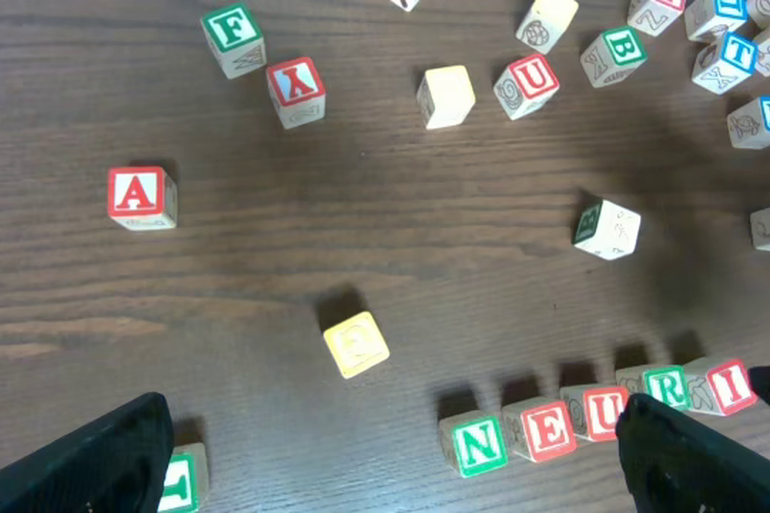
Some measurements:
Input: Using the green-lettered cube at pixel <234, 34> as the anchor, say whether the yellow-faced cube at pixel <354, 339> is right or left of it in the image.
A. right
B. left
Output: A.
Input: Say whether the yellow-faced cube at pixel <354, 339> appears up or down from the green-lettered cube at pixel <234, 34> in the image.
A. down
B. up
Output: A.
